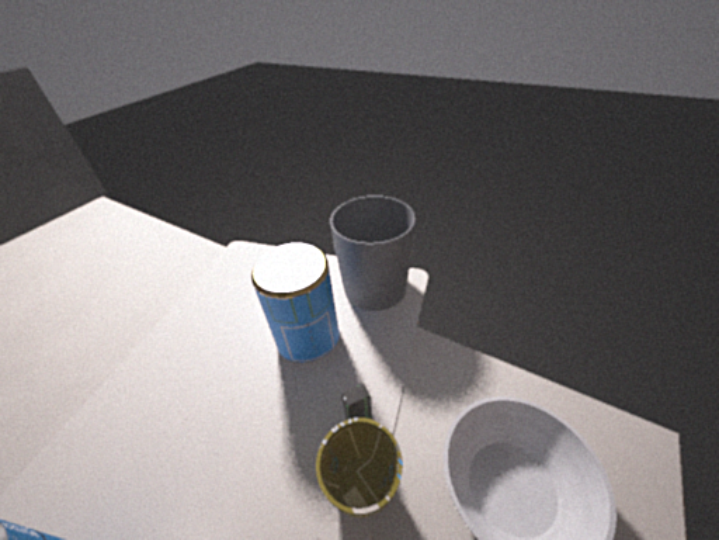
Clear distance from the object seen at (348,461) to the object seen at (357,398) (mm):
11
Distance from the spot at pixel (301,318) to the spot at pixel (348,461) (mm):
129
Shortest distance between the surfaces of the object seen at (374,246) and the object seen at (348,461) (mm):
151
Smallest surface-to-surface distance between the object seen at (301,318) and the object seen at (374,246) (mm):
27
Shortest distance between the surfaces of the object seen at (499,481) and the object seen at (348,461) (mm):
31
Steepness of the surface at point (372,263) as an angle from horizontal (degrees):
89
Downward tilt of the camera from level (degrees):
42
